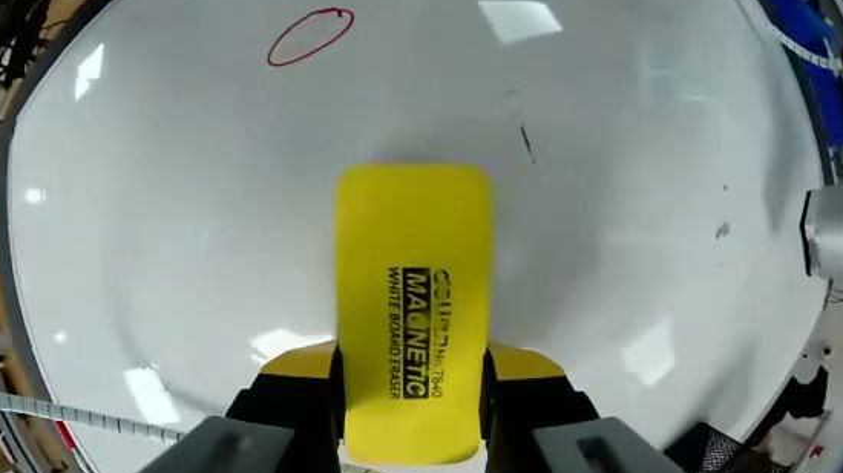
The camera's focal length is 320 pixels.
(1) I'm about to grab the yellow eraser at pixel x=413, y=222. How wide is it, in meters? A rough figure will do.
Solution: 0.04 m
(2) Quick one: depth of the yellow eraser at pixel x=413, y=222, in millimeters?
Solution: 94 mm
